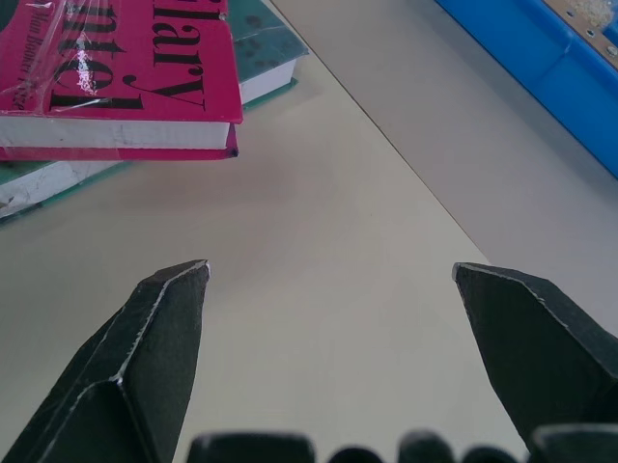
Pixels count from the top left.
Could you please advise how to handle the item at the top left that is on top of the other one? Grip it firmly by its closed edges.
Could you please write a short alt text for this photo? A robot gripper's dark jaws are open above a pale surface, with stacked books and a blue object near the edges.
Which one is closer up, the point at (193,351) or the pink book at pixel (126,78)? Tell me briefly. The point at (193,351), by the look of it.
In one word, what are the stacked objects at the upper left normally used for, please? Reading
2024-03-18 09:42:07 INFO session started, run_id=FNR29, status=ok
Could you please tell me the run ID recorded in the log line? FNR29
